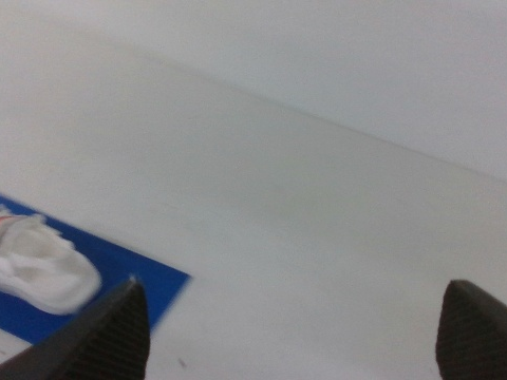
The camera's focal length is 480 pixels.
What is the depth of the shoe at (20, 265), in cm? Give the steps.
Real span ≈ 6.3 cm
Edge pixels: (10, 294), (39, 216)
Span in pixels = sqrt((39 - 10)^2 + (294 - 216)^2) = 83 px
Depth = focal length * real span / span in pixels = 480 * 6.3 / 83 = 36.4 cm
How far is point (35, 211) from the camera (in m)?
0.414
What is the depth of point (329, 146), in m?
0.548
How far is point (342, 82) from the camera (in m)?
0.541
